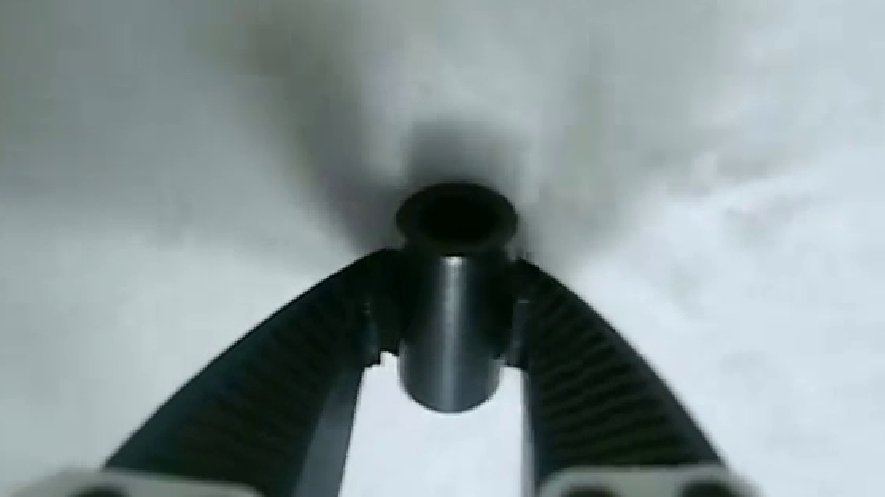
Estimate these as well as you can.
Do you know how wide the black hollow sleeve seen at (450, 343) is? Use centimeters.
1.8 cm or so.
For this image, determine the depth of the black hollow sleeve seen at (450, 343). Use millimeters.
It's roughly 120 mm from the lens.
